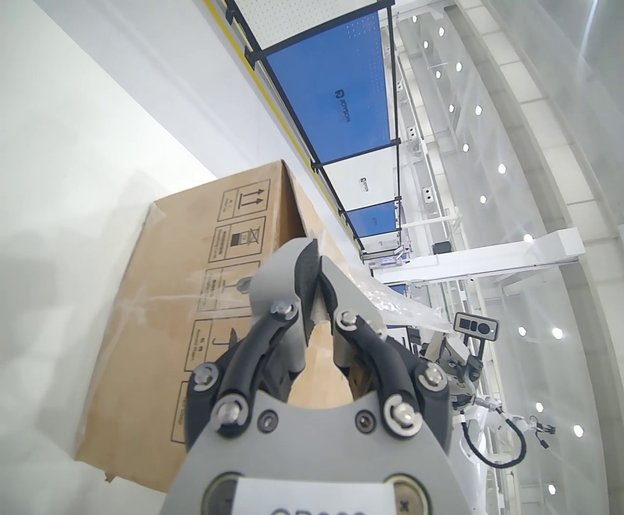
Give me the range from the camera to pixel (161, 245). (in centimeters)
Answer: Maybe 20.5 cm.
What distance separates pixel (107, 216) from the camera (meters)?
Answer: About 0.204 m from the camera.
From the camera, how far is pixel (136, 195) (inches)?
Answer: It's roughly 9.2 in from the lens.
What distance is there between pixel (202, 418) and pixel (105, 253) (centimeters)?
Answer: My estimate is 21.1 cm.
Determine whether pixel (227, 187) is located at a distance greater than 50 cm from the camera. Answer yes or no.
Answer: No.
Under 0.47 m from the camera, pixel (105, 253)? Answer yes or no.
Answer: Yes.
